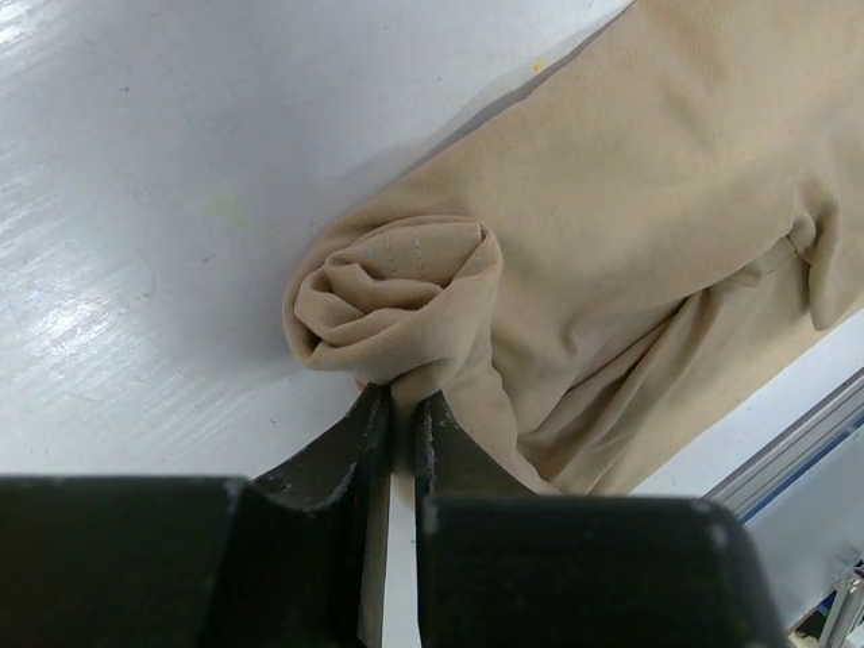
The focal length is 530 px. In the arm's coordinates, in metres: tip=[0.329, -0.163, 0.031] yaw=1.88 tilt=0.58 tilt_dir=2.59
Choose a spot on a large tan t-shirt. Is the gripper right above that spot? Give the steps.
Large tan t-shirt: pixel (613, 262)
Going straight down, the gripper lands at: (383, 356)
Offset right in the image ≈ 0.084 m
Offset up in the image ≈ 0.018 m
Image right, in the arm's axes = (cos(yaw), sin(yaw)) = (cos(1.88), sin(1.88)) = (-0.304, 0.953)
Image up, in the arm's axes = (-sin(yaw), cos(yaw)) = (-0.953, -0.304)
Move = offset right × image right + offset up × image up = 0.084 × (-0.304, 0.953) + 0.018 × (-0.953, -0.304) = (-0.043, 0.075) m
New position = tip + move = (0.329, -0.163) + (-0.043, 0.075) = (0.286, -0.088) m
Distance to move = √((-0.043)² + 0.075²) = 0.086 m
Lined up (within 0.02 m)? 0.086 ≥ 0.02, so no
